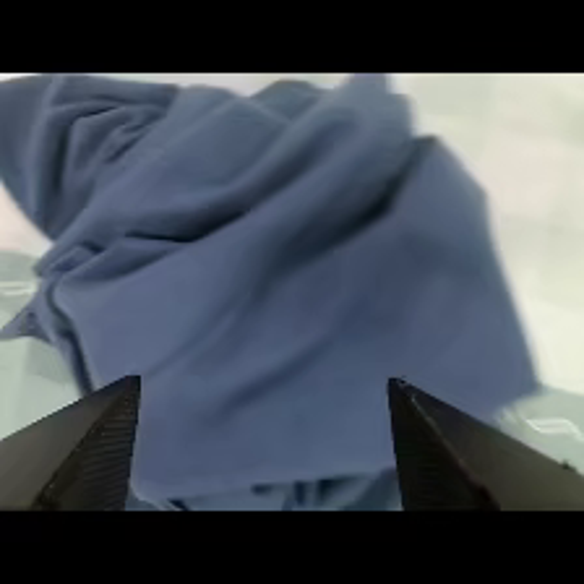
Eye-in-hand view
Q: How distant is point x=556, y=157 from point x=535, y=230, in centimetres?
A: 3.8 centimetres.
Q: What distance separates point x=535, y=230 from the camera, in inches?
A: 12.5 inches.
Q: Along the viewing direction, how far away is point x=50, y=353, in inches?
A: 12.8 inches.
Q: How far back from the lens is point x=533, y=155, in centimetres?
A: 31.7 centimetres.
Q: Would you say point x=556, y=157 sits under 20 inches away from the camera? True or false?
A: True.
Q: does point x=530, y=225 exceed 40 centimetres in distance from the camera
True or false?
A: False.
